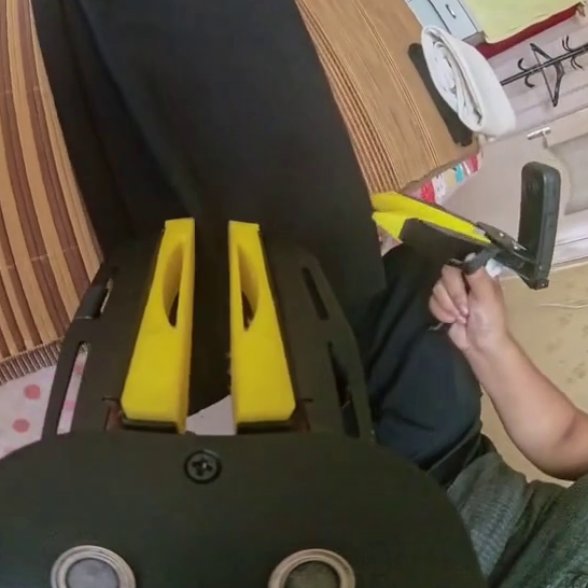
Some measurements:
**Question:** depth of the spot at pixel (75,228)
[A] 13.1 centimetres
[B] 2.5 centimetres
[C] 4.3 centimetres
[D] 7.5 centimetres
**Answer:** A

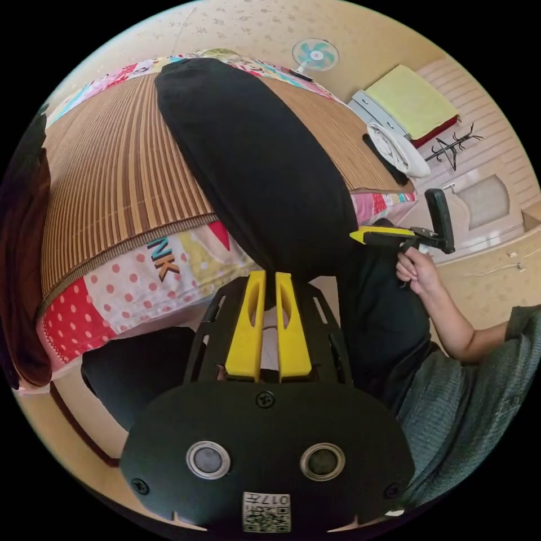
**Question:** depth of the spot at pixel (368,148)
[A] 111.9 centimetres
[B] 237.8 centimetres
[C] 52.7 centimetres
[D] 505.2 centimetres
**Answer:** C

